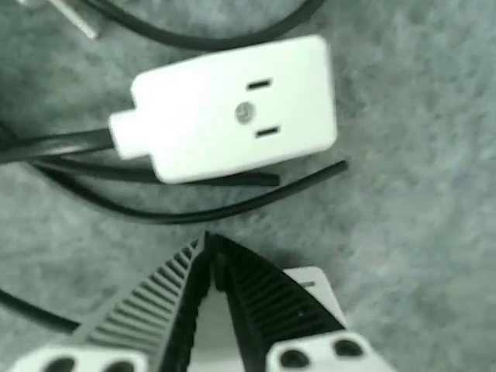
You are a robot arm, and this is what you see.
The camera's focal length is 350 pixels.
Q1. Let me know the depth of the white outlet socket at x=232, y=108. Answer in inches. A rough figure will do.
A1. Somewhere near 3 inches.

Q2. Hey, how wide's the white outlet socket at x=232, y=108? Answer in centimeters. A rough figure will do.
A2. Just about 3 centimeters.

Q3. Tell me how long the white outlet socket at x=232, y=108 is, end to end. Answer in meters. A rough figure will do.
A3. Looks like 0.06 meters.

